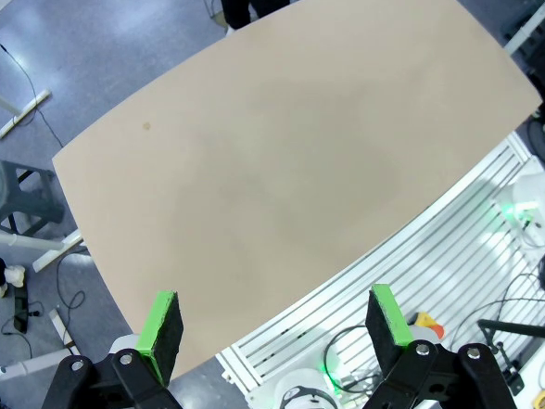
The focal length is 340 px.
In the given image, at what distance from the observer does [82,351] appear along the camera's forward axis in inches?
57.33

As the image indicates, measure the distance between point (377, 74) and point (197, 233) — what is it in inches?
21.22

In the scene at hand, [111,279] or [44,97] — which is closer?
[111,279]

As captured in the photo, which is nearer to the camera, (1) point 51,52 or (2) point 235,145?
(2) point 235,145

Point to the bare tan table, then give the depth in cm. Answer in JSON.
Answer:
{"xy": [285, 153], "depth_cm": 69.1}

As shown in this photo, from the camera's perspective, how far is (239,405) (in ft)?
4.52

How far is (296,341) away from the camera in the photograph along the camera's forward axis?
0.74 meters

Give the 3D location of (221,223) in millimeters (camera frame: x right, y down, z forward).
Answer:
(-103, 37, 667)

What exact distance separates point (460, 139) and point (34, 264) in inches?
78.92

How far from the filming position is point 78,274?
1.55m

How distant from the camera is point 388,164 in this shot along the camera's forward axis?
67.8 centimetres

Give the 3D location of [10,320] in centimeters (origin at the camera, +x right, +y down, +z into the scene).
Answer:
(-158.2, 69.8, 150.0)

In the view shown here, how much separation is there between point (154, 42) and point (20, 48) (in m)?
1.26

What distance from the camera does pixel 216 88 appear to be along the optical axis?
0.73 metres

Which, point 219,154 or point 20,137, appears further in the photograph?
point 20,137

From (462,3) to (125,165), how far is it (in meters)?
2.39

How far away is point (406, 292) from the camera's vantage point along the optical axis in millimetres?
757

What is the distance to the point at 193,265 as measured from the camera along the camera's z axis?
25.69 inches
